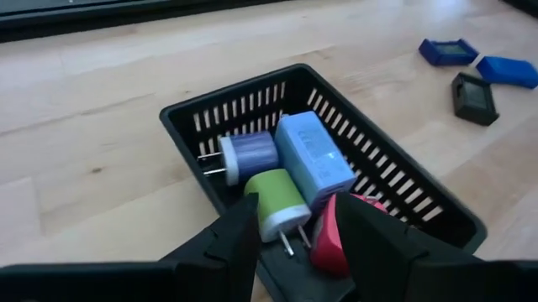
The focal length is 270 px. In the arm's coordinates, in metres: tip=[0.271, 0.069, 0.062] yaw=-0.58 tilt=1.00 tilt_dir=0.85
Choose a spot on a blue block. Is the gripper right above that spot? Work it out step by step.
Blue block: at (503, 70)
Spot straight below the gripper: (262, 254)
Error right in the image ~ 0.279 m
Error up in the image ~ 0.221 m
Image right, in the arm's axes = (cos(yaw), sin(yaw)) = (cos(-0.58), sin(-0.58)) = (0.836, -0.548)
Image up, in the arm's axes = (-sin(yaw), cos(yaw)) = (0.548, 0.836)
Move = error right * image right + error up * image up = 0.279 * (0.836, -0.548) + 0.221 * (0.548, 0.836) = (0.354, 0.032) m
Goal = tip + move = (0.271, 0.069) + (0.354, 0.032) = (0.625, 0.101) m
Length of the move = sqrt(0.354**2 + 0.032**2) = 0.355 m
Lined up (within 0.02 m)? 0.355 >= 0.02, so no
